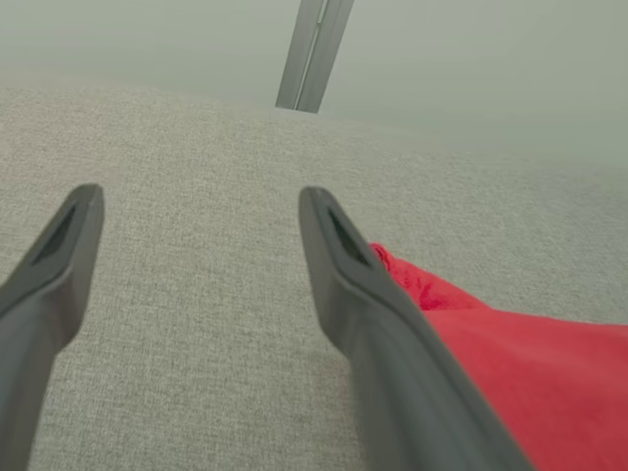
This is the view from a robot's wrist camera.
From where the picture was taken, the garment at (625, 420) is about 21.1 centimeters away.
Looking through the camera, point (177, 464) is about 18.7 centimeters away.
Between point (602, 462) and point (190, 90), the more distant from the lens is point (190, 90).
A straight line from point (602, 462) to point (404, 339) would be 16.0 centimeters long.
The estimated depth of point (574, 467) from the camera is 19.6 centimeters.
